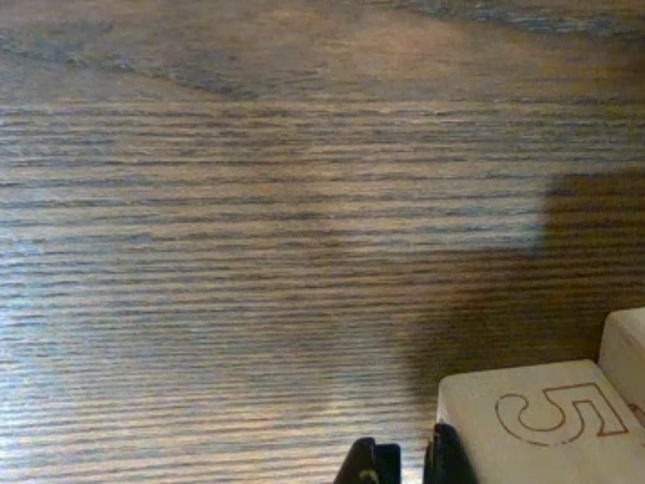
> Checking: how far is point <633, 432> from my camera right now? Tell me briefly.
8.6 cm from the camera.
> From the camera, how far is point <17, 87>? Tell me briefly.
Estimated at 8.1 cm.
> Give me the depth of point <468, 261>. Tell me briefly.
About 9.4 cm from the camera.
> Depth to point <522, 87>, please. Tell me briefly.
Roughly 8.3 cm.
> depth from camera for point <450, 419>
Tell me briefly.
Looks like 9.5 cm.
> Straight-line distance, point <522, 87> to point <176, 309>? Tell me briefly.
6.2 cm
